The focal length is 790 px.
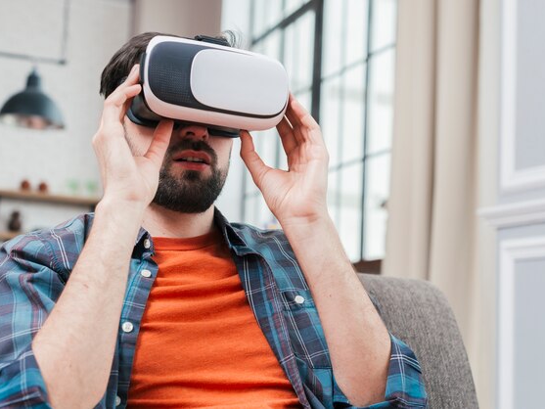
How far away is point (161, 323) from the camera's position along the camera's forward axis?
116 cm

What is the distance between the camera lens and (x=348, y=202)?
11.5ft

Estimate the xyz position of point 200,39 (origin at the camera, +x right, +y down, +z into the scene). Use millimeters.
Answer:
(-107, -244, 1163)

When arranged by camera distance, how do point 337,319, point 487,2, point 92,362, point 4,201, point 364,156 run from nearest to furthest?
point 92,362
point 337,319
point 487,2
point 364,156
point 4,201

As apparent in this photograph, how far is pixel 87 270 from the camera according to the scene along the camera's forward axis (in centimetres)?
104

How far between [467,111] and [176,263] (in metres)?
1.33

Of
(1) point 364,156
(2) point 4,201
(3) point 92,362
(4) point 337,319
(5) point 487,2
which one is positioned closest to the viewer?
(3) point 92,362

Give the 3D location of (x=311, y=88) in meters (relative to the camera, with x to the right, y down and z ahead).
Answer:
(0.20, -0.59, 3.98)

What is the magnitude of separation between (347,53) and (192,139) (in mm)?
2472

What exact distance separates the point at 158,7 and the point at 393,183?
3.16 metres

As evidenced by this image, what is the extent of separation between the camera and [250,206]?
492 cm

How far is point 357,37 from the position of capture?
354 centimetres

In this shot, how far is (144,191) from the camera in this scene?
1.14 m

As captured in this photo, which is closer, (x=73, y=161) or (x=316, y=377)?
(x=316, y=377)

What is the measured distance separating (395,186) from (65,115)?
3.44m

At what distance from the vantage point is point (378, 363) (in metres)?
1.16

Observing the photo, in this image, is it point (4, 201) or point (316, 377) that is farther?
point (4, 201)

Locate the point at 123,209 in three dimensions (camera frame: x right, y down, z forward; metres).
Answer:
(-0.21, 0.01, 1.11)

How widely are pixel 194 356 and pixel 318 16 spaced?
122 inches

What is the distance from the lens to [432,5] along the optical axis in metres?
2.55

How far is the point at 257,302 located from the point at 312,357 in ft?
0.40

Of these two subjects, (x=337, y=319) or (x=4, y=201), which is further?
(x=4, y=201)

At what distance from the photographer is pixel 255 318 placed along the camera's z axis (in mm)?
1240
